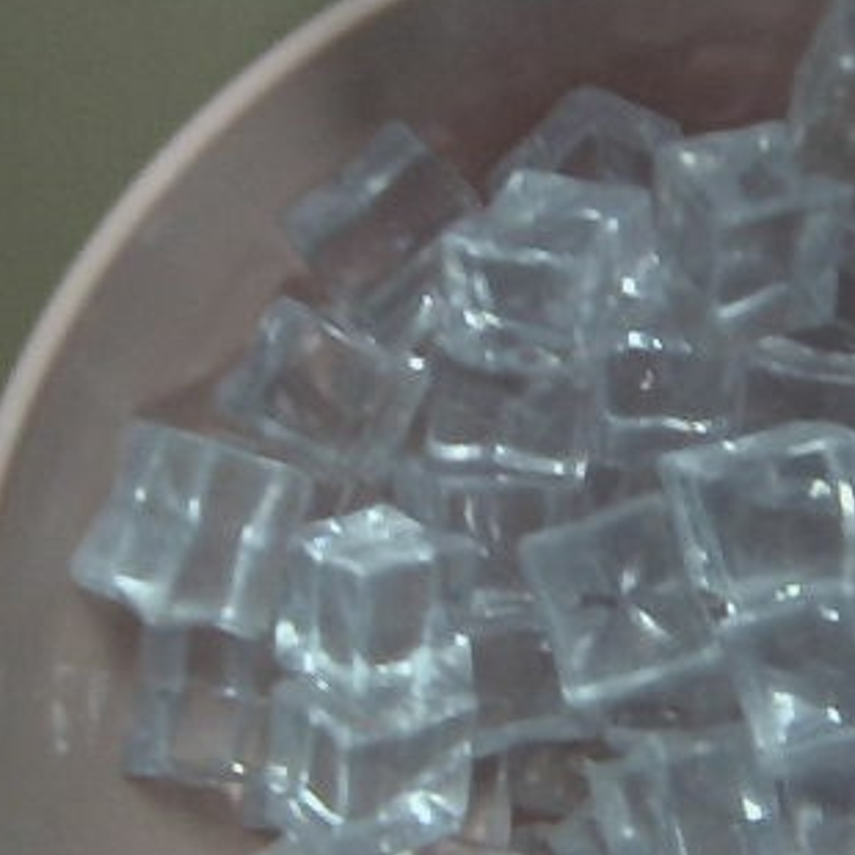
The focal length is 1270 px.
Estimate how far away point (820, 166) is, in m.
0.17
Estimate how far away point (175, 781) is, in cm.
18.7
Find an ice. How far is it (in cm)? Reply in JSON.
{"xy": [186, 541], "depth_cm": 18.1}
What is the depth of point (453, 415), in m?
0.18
